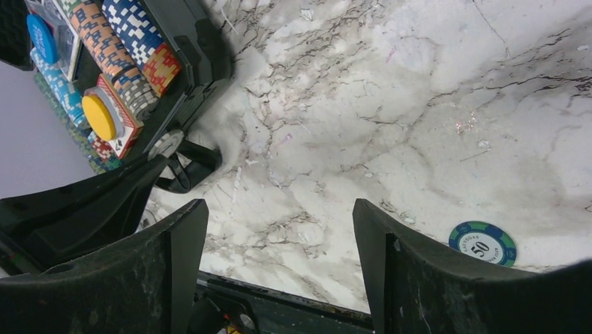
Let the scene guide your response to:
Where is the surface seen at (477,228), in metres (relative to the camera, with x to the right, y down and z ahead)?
(0.119, 0.040, 0.213)

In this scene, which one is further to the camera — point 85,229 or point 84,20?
point 84,20

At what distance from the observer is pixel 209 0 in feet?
0.883

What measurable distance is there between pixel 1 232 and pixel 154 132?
15.3 cm

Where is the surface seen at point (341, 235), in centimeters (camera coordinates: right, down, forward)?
(4.1, 6.3, 29.8)

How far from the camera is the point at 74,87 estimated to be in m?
0.391

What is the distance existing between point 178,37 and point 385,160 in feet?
0.582

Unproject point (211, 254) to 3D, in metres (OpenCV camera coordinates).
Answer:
(-0.129, 0.134, 0.493)

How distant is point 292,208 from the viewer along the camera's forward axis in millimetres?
324

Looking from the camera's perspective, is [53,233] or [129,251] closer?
[129,251]

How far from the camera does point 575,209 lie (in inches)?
6.94

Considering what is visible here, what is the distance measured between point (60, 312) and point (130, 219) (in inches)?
9.88

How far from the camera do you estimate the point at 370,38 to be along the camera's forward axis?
0.203 metres

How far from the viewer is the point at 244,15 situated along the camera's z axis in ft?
0.834

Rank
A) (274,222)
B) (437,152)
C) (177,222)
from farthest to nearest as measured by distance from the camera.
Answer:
(274,222) > (437,152) > (177,222)

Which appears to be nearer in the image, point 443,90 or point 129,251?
point 129,251

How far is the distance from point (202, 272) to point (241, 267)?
5.32 inches

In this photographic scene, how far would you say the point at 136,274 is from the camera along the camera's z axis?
3.22 inches

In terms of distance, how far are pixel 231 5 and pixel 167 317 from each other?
0.237 meters

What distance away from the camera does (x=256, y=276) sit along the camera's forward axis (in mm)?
434

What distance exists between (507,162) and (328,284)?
220mm

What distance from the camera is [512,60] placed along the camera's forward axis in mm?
164

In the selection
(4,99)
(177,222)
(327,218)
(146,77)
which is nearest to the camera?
(177,222)
